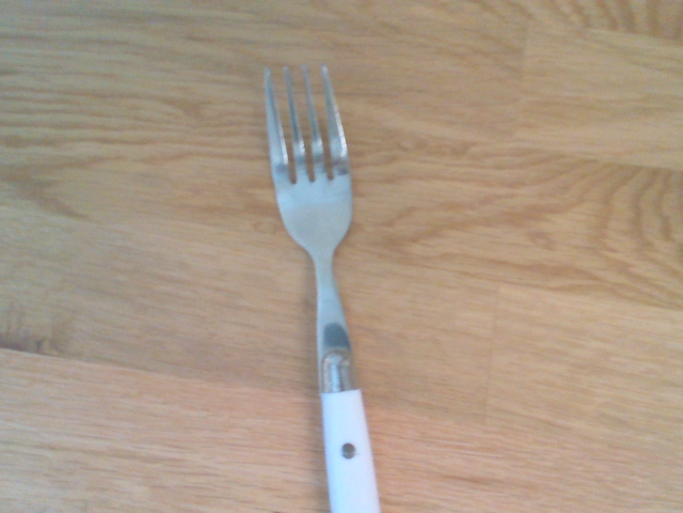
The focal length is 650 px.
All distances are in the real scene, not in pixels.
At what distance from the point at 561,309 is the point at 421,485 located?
0.077 metres

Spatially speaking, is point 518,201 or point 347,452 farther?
point 518,201

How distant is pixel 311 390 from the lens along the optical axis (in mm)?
222

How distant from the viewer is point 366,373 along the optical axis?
0.224 meters

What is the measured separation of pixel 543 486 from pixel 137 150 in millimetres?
183

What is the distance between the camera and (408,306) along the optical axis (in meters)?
0.227

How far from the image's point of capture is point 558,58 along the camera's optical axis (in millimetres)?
239

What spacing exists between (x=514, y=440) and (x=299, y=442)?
73mm

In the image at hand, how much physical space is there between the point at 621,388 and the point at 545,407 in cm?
2.7

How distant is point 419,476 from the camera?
219 mm

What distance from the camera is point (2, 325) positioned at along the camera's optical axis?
0.738 feet

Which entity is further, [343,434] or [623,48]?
[623,48]

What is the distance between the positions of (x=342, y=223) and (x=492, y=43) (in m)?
0.088

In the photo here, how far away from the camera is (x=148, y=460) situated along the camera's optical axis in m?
0.219

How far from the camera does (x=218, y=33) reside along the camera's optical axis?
23.8 centimetres

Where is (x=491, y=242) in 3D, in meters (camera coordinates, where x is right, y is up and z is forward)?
(0.053, 0.003, 0.230)

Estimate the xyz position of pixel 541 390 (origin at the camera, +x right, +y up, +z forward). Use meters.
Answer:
(0.068, -0.048, 0.223)

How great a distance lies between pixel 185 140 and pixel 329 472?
12.5 cm

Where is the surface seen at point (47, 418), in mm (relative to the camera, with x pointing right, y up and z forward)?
(-100, -57, 221)

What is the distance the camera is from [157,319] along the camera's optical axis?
0.740ft
